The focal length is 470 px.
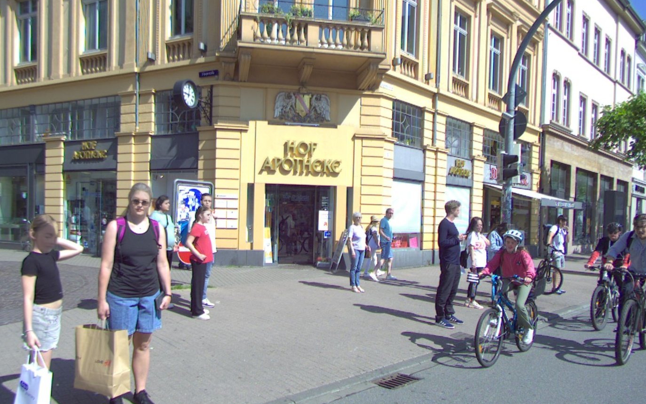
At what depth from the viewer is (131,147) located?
14.1 metres

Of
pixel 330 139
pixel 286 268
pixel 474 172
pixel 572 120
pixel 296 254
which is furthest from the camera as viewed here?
pixel 572 120

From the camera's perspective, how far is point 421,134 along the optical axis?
641 inches

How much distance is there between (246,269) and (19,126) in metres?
10.9

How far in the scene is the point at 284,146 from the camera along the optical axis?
43.7 ft

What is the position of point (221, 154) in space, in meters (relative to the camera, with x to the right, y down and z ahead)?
(-2.85, -1.28, 12.88)

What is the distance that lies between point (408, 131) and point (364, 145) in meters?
3.24

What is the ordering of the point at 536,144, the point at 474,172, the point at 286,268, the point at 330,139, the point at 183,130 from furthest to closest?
the point at 536,144 → the point at 474,172 → the point at 183,130 → the point at 330,139 → the point at 286,268

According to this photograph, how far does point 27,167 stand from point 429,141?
14175 millimetres

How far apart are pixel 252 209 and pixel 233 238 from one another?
39.6 inches

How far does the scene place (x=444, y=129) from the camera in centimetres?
1678

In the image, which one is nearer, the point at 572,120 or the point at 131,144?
the point at 131,144

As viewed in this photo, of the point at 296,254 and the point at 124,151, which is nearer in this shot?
the point at 124,151

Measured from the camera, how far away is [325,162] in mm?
13519

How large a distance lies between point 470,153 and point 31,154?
16.2 meters

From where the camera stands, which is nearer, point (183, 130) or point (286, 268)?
point (286, 268)

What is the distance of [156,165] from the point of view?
1378 cm

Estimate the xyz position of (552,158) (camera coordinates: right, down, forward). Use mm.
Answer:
(10795, -1951, 23641)

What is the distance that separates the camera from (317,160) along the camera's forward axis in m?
13.5

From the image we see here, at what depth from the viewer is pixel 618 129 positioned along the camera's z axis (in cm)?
2156

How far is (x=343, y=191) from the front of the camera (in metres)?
13.7

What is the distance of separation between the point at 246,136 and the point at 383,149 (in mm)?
4013

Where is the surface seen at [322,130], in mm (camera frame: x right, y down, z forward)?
(-32, -1950, 13582)
